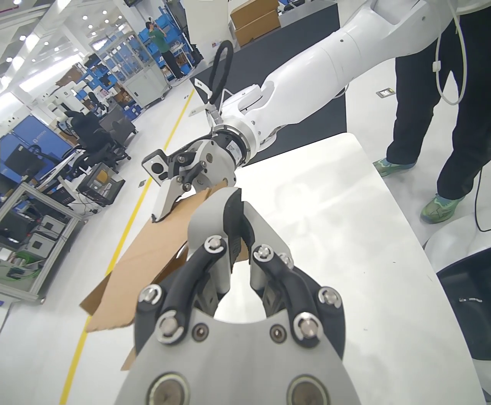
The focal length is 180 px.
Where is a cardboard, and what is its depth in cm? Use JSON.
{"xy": [266, 23], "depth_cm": 78.7}
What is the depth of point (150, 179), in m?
2.459
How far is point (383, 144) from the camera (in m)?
1.251
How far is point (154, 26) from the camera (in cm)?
477.3
